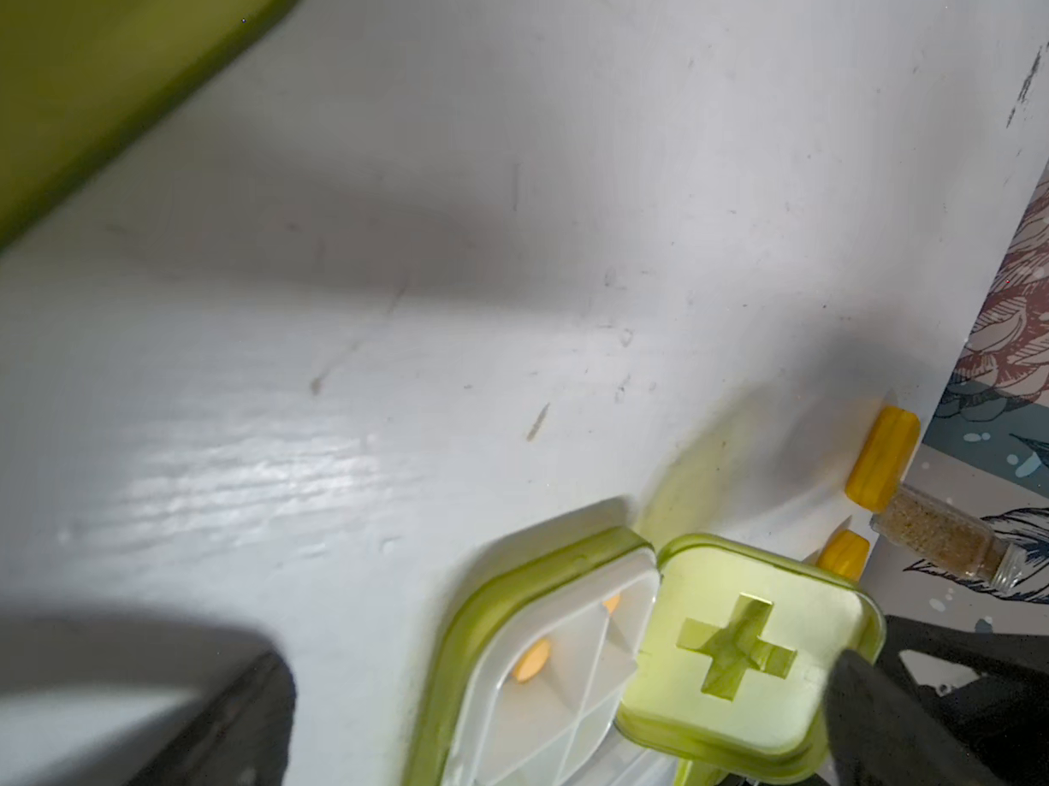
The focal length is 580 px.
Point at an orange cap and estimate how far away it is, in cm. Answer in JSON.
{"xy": [892, 471], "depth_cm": 39.6}
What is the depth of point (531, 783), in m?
0.150
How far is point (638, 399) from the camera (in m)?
0.151
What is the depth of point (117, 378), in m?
0.064
